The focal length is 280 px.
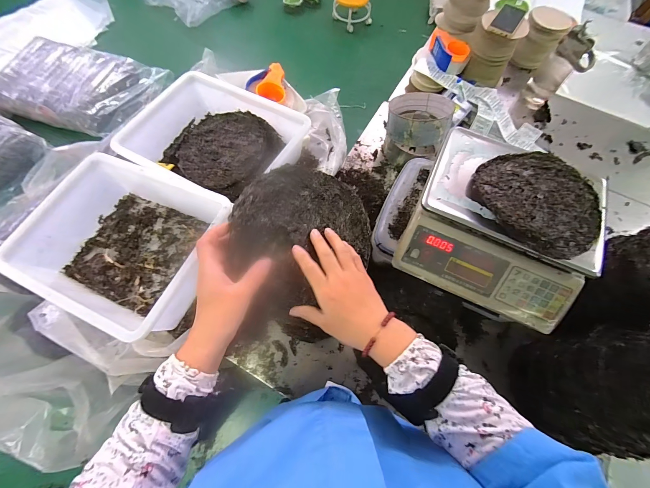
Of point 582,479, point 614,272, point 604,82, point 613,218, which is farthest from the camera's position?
point 604,82

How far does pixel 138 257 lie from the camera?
597 millimetres

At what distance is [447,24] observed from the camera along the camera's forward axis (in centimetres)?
104.8

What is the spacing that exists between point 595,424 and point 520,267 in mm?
329

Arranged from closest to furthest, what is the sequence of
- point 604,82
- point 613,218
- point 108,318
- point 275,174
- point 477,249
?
point 275,174 < point 108,318 < point 477,249 < point 613,218 < point 604,82

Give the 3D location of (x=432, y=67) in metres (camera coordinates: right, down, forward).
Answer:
(0.398, -0.655, 1.035)

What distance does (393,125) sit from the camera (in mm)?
847

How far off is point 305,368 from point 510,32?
119.7 cm

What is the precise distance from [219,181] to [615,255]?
896mm

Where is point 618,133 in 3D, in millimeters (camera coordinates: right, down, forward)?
(1091, -412, 1035)

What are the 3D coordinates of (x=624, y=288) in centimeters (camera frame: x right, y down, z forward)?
(63.3, 9.5, 58.9)

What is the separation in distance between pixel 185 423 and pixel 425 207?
1.624ft

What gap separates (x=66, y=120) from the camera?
1.81m

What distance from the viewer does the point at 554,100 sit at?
1.06 m

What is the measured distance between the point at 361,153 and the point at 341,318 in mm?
758

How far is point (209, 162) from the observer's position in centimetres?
64.4

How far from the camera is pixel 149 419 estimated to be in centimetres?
27.2

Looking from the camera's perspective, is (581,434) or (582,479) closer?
(582,479)

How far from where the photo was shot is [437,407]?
0.28 m

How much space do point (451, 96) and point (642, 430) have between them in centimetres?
98.2

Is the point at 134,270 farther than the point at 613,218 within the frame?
No

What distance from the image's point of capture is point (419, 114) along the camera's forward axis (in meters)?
0.96

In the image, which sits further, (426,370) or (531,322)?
(531,322)
